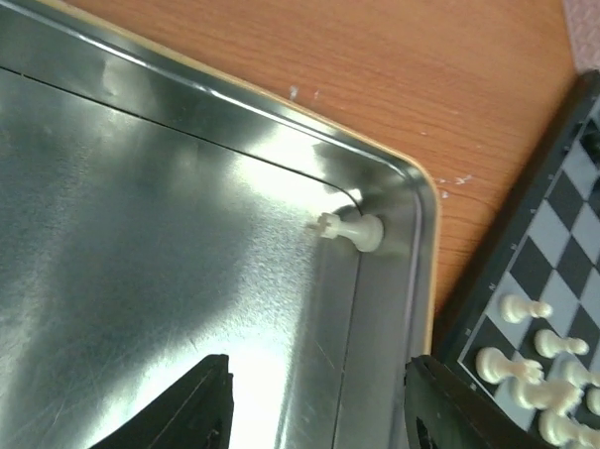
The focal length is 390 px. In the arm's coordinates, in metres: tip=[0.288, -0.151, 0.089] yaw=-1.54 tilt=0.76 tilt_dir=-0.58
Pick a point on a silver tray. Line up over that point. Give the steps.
Silver tray: pixel (164, 185)
Spot straight below the gripper: (231, 350)
Offset right in the picture ≈ -0.030 m
Offset up in the picture ≈ 0.067 m
Picture right, in the arm's axes = (cos(yaw), sin(yaw)) = (cos(-1.54), sin(-1.54)) = (0.031, -1.000)
Picture up, in the arm's axes = (-sin(yaw), cos(yaw)) = (1.000, 0.031)
Move = offset right * picture right + offset up * picture up = -0.030 * (0.031, -1.000) + 0.067 * (1.000, 0.031) = (0.066, 0.032) m
New position = tip + move = (0.288, -0.151) + (0.066, 0.032) = (0.354, -0.119) m
Length of the move = sqrt(0.066^2 + 0.032^2) = 0.073 m
Lined up before the move (within 0.02 m)? 0.073 >= 0.02, so no
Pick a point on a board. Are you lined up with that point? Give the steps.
Board: pixel (558, 247)
Spot straight below the gripper: (231, 350)
Offset right in the picture ≈ 0.207 m
Offset up in the picture ≈ 0.055 m
Picture right, in the arm's axes = (cos(yaw), sin(yaw)) = (cos(-1.54), sin(-1.54)) = (0.031, -1.000)
Picture up, in the arm's axes = (-sin(yaw), cos(yaw)) = (1.000, 0.031)
Move = offset right * picture right + offset up * picture up = 0.207 * (0.031, -1.000) + 0.055 * (1.000, 0.031) = (0.061, -0.205) m
New position = tip + move = (0.288, -0.151) + (0.061, -0.205) = (0.349, -0.356) m
Length of the move = sqrt(0.061^2 + (-0.205)^2) = 0.214 m
Lined up (within 0.02 m)? 0.214 >= 0.02, so no
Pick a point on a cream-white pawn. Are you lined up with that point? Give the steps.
Cream-white pawn: pixel (517, 307)
Spot straight below the gripper: (231, 350)
Offset right in the picture ≈ 0.152 m
Offset up in the picture ≈ 0.016 m
Picture right, in the arm's axes = (cos(yaw), sin(yaw)) = (cos(-1.54), sin(-1.54)) = (0.031, -1.000)
Picture up, in the arm's axes = (-sin(yaw), cos(yaw)) = (1.000, 0.031)
Move = offset right * picture right + offset up * picture up = 0.152 * (0.031, -1.000) + 0.016 * (1.000, 0.031) = (0.021, -0.152) m
New position = tip + move = (0.288, -0.151) + (0.021, -0.152) = (0.309, -0.303) m
Length of the move = sqrt(0.021^2 + (-0.152)^2) = 0.153 m
Lined up (within 0.02 m)? 0.153 >= 0.02, so no
